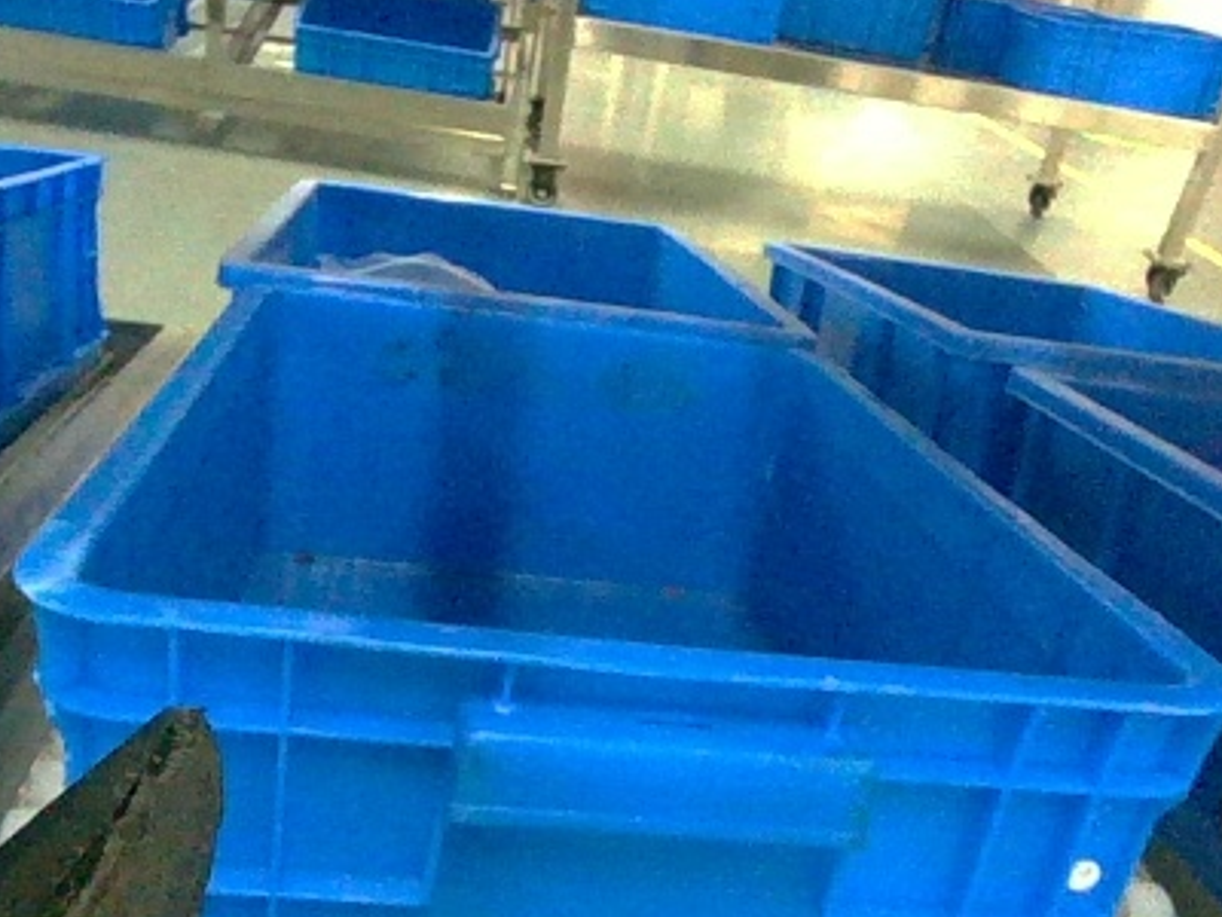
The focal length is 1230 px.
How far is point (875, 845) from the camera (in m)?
0.322
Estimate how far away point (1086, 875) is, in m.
0.339
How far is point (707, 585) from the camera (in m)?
0.737
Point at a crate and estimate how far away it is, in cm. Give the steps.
Pixel: (591, 683)
Opposite edges: (49, 700), (1213, 734)
Size in the image = √((1213 − 49)² + (734 − 700)²) = 1164 px
Actual size ≈ 29.8 cm
Distance = focal length × actual size ÷ size in the image = 1230 × 29.8 ÷ 1164 = 31.5 cm
